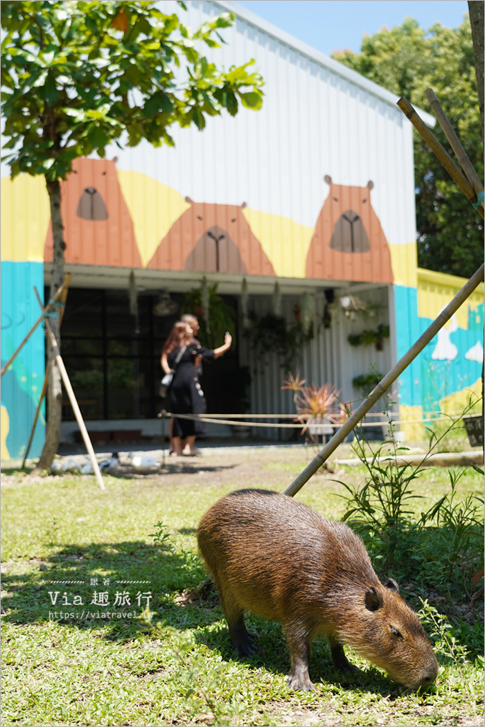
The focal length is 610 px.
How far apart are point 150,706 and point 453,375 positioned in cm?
1264

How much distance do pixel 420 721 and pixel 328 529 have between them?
77 centimetres

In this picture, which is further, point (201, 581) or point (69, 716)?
point (201, 581)

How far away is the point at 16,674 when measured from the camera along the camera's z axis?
267 cm

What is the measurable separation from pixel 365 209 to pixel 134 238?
523 centimetres

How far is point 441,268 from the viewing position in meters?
23.4

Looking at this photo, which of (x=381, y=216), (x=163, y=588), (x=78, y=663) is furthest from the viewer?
(x=381, y=216)

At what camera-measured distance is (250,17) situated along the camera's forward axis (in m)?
12.0

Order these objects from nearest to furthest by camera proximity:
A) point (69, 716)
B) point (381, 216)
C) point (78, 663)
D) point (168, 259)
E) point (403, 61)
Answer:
1. point (69, 716)
2. point (78, 663)
3. point (168, 259)
4. point (381, 216)
5. point (403, 61)

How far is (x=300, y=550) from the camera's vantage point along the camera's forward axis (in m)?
2.54

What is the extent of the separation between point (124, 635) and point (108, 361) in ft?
43.8

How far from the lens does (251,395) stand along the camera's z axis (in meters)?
17.0

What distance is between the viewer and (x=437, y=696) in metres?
2.42

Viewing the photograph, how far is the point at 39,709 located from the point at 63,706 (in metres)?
0.09

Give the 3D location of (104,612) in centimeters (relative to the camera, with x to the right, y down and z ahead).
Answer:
(-77, 138, 338)

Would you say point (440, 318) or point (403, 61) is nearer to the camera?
point (440, 318)

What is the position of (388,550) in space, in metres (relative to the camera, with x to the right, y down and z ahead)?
(0.86, 1.10, 3.58)

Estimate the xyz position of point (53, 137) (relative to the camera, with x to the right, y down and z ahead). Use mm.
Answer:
(-2371, -2840, 7664)

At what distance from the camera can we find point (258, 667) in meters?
2.68

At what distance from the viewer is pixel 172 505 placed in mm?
6109

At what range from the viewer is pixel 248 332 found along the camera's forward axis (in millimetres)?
16422

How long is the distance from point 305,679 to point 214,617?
0.90 m
